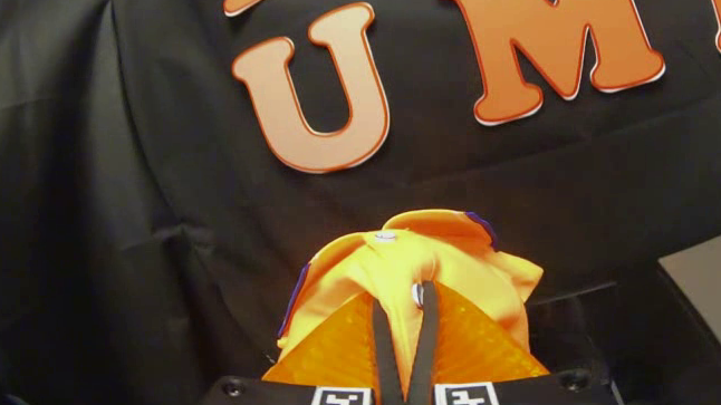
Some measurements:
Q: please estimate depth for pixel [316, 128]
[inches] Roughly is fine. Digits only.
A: 27
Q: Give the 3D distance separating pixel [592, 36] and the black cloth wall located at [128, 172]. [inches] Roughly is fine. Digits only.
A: 41
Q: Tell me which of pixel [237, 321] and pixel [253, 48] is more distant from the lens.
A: pixel [237, 321]
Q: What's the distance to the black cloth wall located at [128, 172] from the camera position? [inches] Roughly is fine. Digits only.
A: 29
